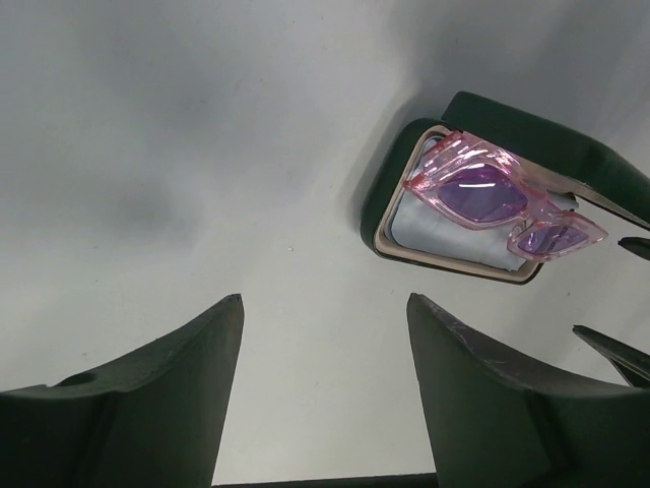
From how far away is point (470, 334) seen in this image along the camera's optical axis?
0.331 feet

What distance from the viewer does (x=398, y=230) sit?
0.693ft

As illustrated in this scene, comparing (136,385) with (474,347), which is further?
(474,347)

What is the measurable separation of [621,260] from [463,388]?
39.6 cm

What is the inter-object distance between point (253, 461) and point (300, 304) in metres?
0.135

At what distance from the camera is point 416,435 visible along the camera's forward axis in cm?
37.7

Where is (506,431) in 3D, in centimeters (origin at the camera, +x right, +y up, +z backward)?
(3.0, -3.1, -6.7)

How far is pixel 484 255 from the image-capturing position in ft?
0.868

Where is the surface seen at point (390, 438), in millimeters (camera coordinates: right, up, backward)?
(56, -171, -354)

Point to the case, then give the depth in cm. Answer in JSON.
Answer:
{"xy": [391, 193], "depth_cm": 18.5}

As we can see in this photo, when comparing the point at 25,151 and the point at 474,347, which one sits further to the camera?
the point at 25,151

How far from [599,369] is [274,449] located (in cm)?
50.0

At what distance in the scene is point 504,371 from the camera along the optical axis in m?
0.076

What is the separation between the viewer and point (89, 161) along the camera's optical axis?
5.16 inches

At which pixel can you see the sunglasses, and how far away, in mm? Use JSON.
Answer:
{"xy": [477, 193], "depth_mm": 195}

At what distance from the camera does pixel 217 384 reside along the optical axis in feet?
0.375

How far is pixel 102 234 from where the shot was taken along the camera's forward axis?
145 millimetres

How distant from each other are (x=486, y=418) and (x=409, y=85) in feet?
0.468

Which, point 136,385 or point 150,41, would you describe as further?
point 150,41
